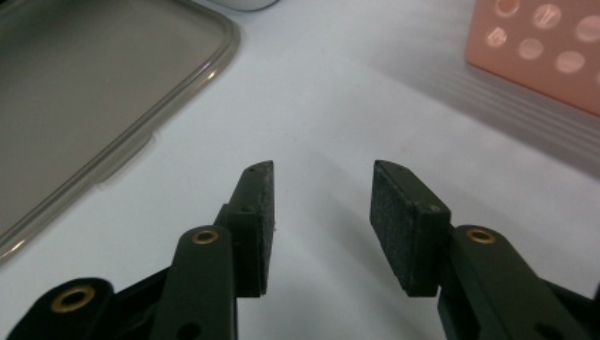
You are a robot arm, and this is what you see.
Could you estimate how far the spot at column 396, row 189 is from the camera? (Unit: millimeters) Just the number. 81
Depth reading at the spot at column 255, row 21? (Unit: millimeters) Just the number. 225
Which one is closer to the lens, the spot at column 416, row 150 or the spot at column 239, row 36, in this image? spot at column 416, row 150
i need the depth for the spot at column 75, row 19
(Unit: millimeters) Just the number. 292
When you look at this picture and think about how far things are from the camera, which would you say is nearer, the spot at column 24, row 180 or the spot at column 234, row 224? spot at column 234, row 224
how far is the spot at column 75, row 19 from the spot at column 234, row 224 in real life
(Unit: millimeters) Just the number. 335
